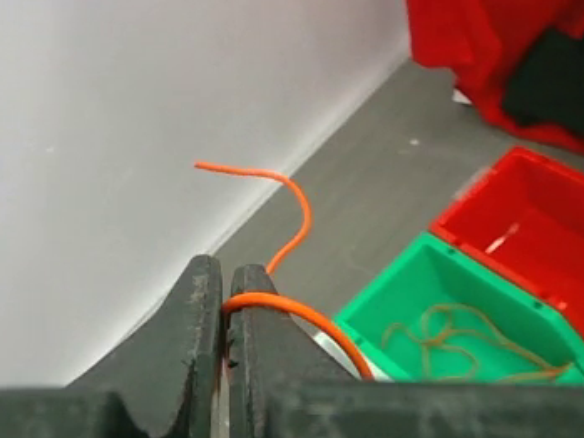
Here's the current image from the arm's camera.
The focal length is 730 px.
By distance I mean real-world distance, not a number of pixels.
The straight-line distance between the spot at pixel column 149, row 157 and the spot at pixel column 486, row 0 is 37.3 centimetres.
Ranking the spot at pixel column 81, row 47 and the spot at pixel column 303, row 213 by depth, the farther comes out as the spot at pixel column 303, row 213.
Comparing how far the spot at pixel column 298, row 122 and the spot at pixel column 486, row 0 are from the camera, the nearer is the spot at pixel column 486, row 0.
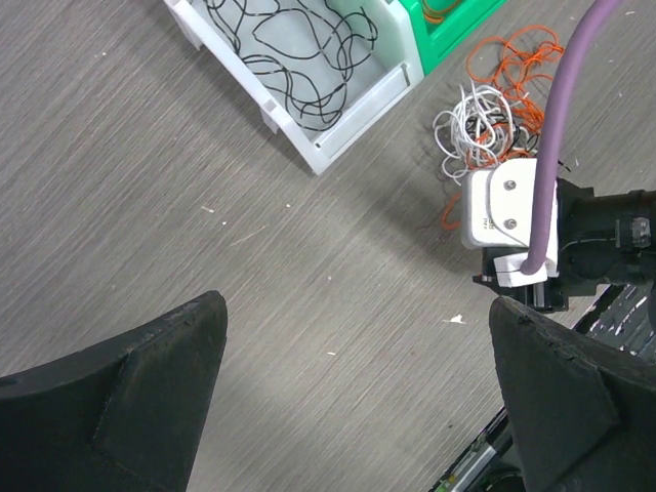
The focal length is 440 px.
The straight-line distance between the spot at pixel column 390, row 216 and the spot at pixel column 49, row 463 is 34.8 centimetres.
Ranking the spot at pixel column 172, row 72 and the spot at pixel column 49, row 463 by depth, the farther comes out as the spot at pixel column 172, row 72.
Comparing how far the spot at pixel column 68, row 276 and the spot at pixel column 618, row 232 are from the camera, the nearer is the spot at pixel column 618, row 232.
